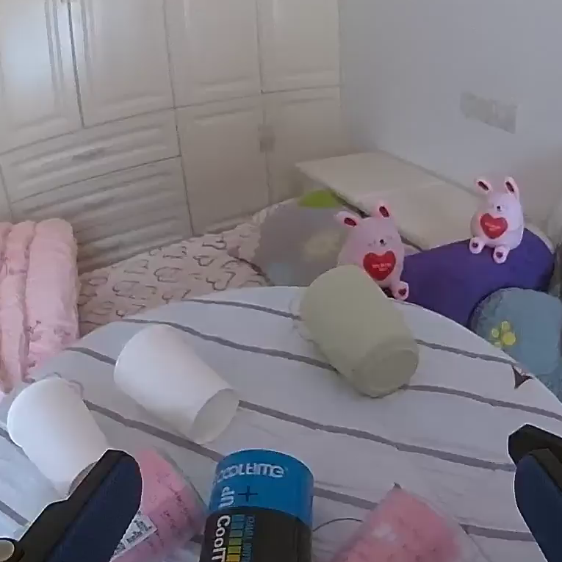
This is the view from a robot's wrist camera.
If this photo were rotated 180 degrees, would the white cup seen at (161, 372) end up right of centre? yes
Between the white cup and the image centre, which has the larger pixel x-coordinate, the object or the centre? the centre
